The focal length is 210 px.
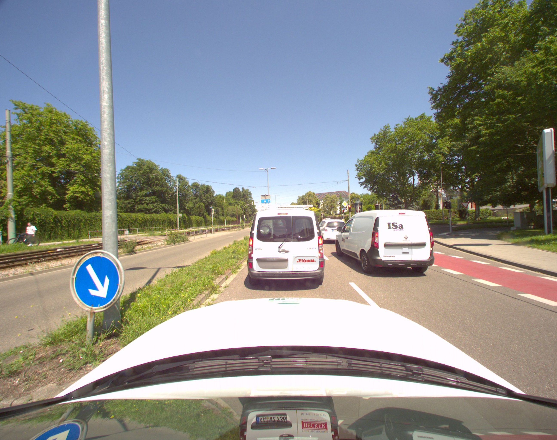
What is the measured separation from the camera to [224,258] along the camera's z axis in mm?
7226

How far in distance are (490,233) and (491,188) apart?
343 cm

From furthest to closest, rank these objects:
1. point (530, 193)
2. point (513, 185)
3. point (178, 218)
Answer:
point (178, 218)
point (530, 193)
point (513, 185)

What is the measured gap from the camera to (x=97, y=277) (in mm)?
6158

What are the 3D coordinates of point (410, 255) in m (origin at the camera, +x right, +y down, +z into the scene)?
(3.30, 0.94, 5.36)

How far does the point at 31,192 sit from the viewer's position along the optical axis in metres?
24.1

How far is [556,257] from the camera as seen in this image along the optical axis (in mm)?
6861

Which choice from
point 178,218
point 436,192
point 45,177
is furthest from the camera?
point 436,192

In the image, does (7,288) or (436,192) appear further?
(436,192)

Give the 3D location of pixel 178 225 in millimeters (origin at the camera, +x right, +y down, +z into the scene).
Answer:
(-21149, 1341, 42246)

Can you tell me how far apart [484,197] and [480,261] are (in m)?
12.8

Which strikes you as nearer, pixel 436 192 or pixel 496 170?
pixel 496 170

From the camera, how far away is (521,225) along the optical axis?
55.6 ft

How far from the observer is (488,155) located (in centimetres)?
1872

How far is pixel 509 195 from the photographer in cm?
1633

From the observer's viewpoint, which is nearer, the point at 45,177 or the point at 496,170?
the point at 496,170

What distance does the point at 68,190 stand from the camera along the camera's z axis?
79.1 ft

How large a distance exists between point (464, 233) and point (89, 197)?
3803 centimetres

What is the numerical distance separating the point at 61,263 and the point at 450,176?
156ft

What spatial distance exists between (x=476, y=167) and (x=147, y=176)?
49.8 m

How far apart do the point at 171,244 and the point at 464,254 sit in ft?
53.3

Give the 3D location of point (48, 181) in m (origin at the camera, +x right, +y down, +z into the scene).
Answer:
(-24.76, -3.95, 22.02)

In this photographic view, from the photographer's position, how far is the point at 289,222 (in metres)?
4.54
